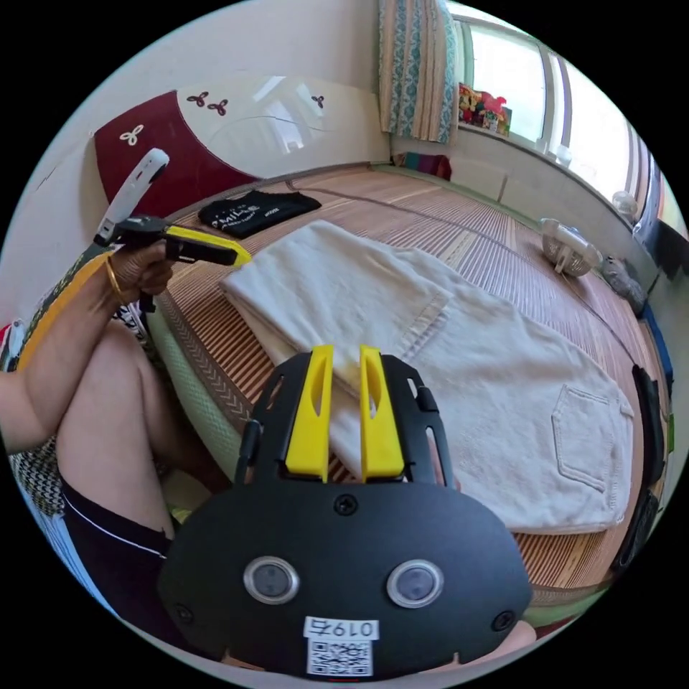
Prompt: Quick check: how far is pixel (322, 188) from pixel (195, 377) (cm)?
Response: 118.6 centimetres

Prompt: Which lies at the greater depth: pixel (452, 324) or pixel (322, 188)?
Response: Pixel (322, 188)

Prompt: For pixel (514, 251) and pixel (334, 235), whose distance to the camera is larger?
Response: Pixel (514, 251)

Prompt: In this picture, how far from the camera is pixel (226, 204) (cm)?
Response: 73.3 centimetres

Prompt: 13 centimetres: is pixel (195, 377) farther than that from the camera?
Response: Yes

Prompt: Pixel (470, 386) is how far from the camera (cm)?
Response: 26.1 centimetres

